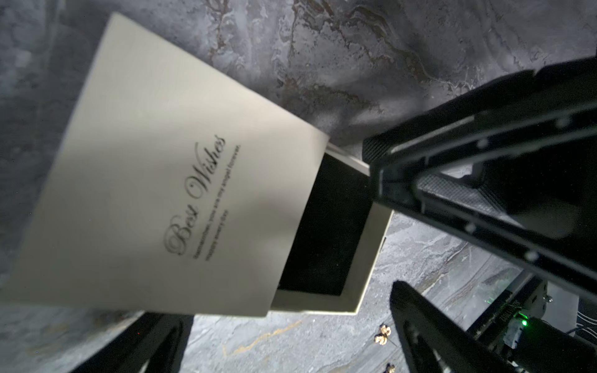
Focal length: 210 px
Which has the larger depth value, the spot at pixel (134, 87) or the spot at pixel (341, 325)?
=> The spot at pixel (341, 325) lies farther out.
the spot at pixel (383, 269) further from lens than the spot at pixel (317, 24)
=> yep
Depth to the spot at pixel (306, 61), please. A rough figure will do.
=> I'd say 119 millimeters.
